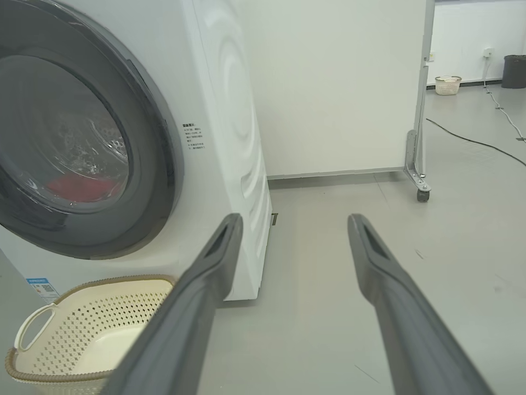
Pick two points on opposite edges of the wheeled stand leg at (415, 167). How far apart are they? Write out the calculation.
Actual size ≈ 27.1 cm
Edge pixels: (408, 132), (422, 201)
Size in pixels = √((422 − 408)² + (201 − 132)²) = 70 px
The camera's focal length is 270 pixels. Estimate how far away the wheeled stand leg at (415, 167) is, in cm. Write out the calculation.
Depth = focal length × actual size ÷ size in pixels = 270 × 27.1 ÷ 70 = 104.5 cm
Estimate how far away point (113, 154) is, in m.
0.545
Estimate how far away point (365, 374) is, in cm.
50.1
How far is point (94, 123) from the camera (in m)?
0.513
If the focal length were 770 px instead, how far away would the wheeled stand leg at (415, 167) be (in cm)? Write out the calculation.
Depth = focal length × actual size ÷ size in pixels = 770 × 27.1 ÷ 70 = 298.1 cm
